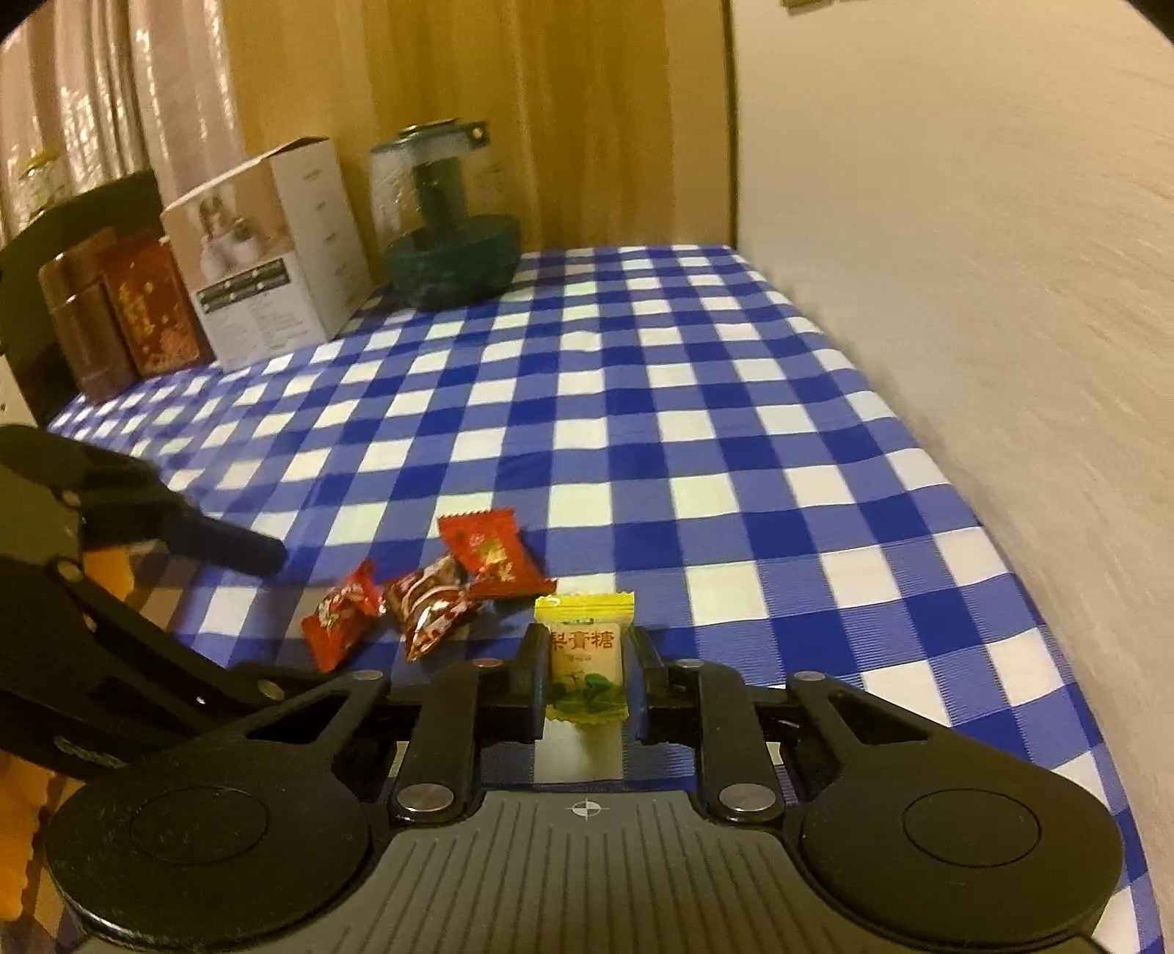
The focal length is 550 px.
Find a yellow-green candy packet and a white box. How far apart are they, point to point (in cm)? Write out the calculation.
Yellow-green candy packet: pixel (588, 661), depth ~ 13.8 cm
White box: pixel (272, 257), depth ~ 37.3 cm
Offset across the image ~ 36.4 cm
Depth offset = 37.3 - 13.8 = 23.5 cm
Distance = sqrt(offset across the image**2 + depth offset**2) = sqrt(36.4**2 + 23.5**2) = 43.3 cm
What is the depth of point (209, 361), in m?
0.473
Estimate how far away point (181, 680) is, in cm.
9.4
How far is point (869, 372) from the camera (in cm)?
30.5
